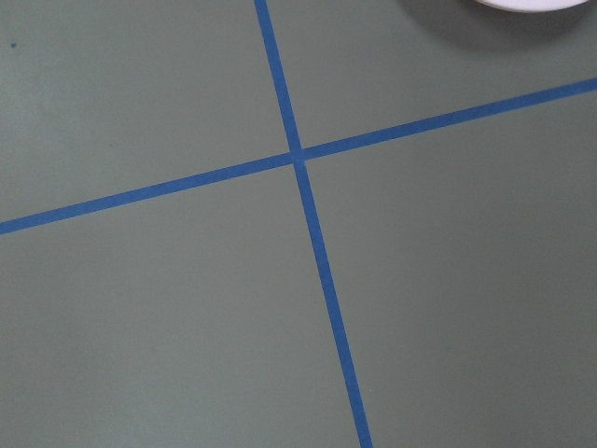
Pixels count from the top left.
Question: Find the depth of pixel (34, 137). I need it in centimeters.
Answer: 38.3cm

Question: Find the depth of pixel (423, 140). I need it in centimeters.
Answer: 37.0cm

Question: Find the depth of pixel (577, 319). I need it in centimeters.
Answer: 36.4cm

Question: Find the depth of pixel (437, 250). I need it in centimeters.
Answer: 36.9cm

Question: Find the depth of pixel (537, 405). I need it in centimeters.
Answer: 36.4cm

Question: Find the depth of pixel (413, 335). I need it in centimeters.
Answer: 36.9cm

